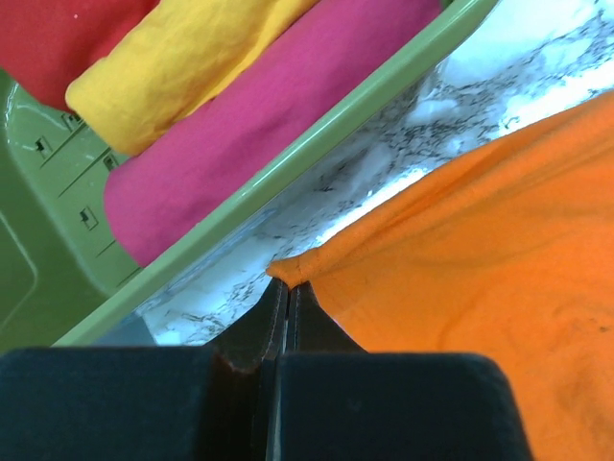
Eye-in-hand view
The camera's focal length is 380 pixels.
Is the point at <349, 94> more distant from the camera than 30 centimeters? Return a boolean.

false

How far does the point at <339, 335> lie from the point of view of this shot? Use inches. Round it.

about 3 inches

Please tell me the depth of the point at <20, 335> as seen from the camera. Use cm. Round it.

about 25 centimeters

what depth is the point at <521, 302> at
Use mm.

about 255 millimeters

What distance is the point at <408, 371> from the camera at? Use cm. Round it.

about 3 centimeters

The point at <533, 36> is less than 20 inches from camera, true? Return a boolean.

true

